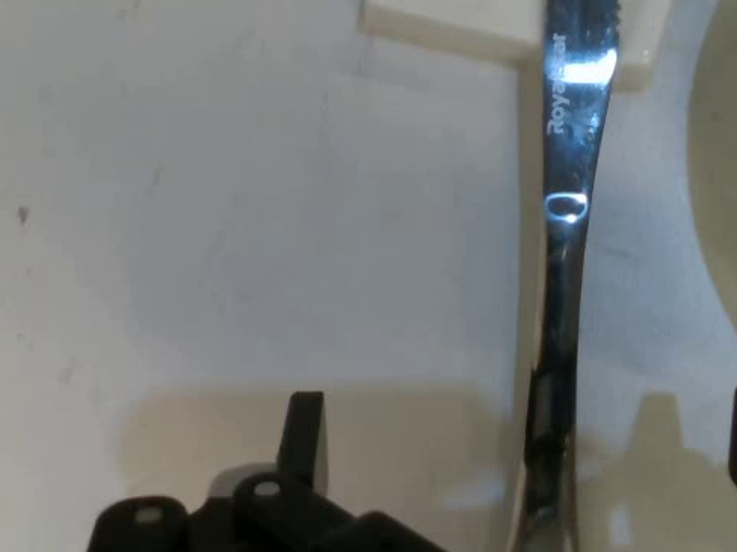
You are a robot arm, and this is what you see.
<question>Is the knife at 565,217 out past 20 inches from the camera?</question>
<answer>No.</answer>
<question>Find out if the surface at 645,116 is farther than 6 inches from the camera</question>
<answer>Yes.</answer>
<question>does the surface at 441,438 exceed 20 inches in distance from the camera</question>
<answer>No.</answer>
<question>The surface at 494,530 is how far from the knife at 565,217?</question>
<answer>3 inches.</answer>
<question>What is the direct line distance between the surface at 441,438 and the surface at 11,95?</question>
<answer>6 inches.</answer>
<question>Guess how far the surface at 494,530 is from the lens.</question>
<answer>9 inches.</answer>
